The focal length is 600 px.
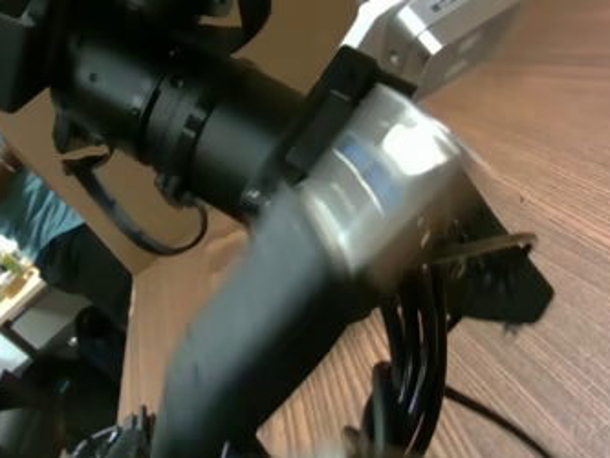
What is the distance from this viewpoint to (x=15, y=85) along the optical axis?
8.16 inches

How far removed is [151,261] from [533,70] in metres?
0.58

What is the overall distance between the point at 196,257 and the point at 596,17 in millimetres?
504

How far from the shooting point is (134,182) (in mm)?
849

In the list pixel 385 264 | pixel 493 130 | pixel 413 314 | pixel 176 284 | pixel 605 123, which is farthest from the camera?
pixel 176 284

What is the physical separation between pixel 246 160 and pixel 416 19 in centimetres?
7.8

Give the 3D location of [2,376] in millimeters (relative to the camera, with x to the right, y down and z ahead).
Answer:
(-199, 98, 363)

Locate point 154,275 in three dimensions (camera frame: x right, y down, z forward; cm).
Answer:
(-22.1, 6.9, 85.1)

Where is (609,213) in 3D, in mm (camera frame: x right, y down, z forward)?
(178, -9, 393)

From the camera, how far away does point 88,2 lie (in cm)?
21.5

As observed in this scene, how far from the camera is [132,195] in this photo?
855 mm

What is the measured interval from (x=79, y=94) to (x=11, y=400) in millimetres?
240

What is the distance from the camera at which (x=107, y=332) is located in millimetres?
2215

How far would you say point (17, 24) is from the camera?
198mm

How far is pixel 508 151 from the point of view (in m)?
0.51

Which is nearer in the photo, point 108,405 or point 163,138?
point 163,138

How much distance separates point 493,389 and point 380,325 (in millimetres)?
114

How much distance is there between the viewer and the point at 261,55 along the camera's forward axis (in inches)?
32.63

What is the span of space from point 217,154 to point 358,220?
0.08 meters

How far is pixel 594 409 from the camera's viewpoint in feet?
0.99

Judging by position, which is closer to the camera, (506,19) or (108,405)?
(506,19)

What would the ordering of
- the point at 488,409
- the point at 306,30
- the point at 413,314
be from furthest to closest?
1. the point at 306,30
2. the point at 488,409
3. the point at 413,314

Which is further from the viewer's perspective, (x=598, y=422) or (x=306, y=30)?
(x=306, y=30)
